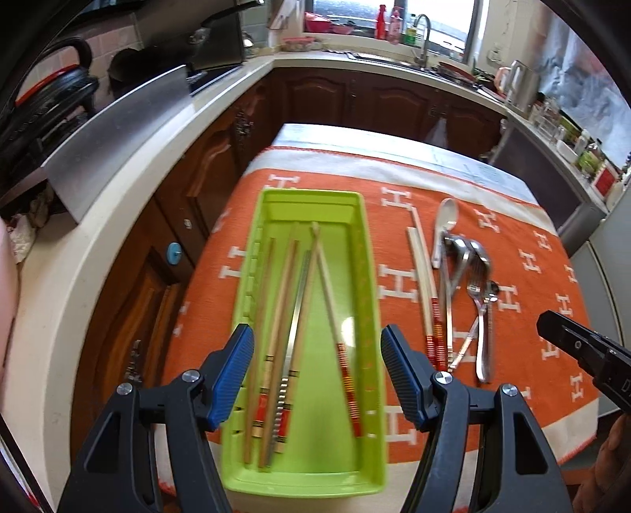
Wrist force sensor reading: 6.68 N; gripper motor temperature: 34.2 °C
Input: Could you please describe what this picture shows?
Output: A pair of black gripper arms with blue tips reaches toward a table in a kitchen, where chopsticks lie in a green tray beside a group of spoons and more chopsticks on a patterned orange cloth.
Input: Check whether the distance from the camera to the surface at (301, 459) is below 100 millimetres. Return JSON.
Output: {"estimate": false}
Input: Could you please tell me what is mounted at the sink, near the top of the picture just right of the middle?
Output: It is a curved metal faucet.
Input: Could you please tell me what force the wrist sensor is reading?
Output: The wrist force sensor reads 6.68 N.
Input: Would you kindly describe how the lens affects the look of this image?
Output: The wide-angle lens gives a strongly curved, distorted view with dark rounded corners.
